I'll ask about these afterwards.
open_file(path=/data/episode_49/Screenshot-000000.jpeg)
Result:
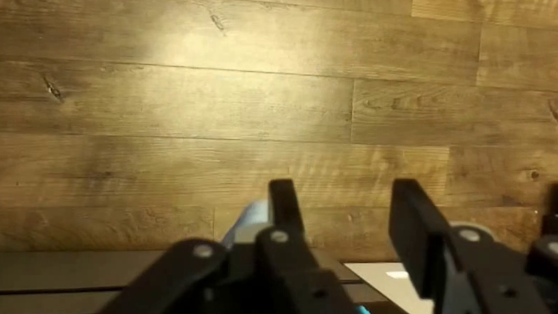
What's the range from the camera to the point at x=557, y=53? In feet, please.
4.7
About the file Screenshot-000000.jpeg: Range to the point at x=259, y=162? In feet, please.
4.1
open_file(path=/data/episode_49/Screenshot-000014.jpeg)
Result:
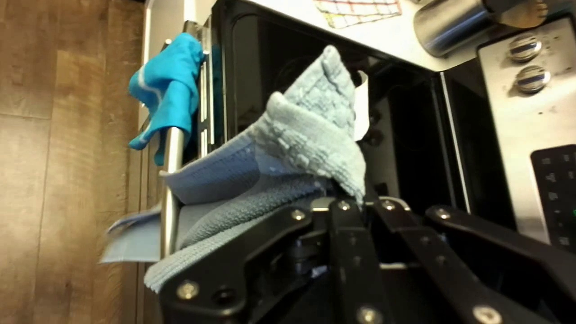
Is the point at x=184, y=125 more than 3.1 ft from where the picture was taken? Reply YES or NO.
NO
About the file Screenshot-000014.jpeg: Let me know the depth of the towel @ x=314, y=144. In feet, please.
0.5
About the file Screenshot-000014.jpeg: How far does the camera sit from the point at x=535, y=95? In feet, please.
2.0
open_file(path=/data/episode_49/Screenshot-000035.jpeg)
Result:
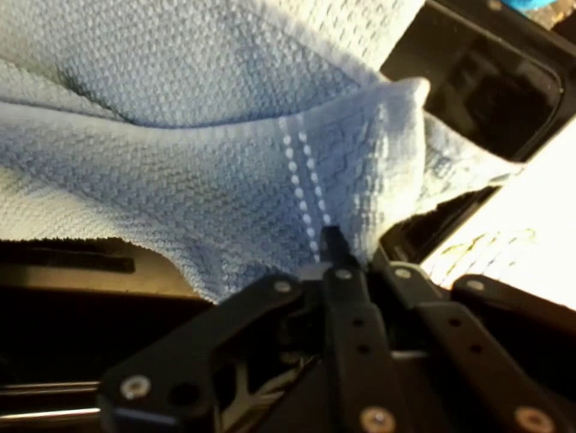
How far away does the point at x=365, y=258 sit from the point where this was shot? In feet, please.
0.5
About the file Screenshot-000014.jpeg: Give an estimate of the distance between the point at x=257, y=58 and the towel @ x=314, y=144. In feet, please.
1.5
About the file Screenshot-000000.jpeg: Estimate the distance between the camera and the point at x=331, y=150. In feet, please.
4.2
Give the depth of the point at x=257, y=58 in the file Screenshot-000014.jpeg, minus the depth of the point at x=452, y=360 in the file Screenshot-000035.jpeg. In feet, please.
1.6
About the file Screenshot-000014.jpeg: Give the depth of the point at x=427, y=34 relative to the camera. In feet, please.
2.6
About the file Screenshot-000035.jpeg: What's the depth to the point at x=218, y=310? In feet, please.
0.4
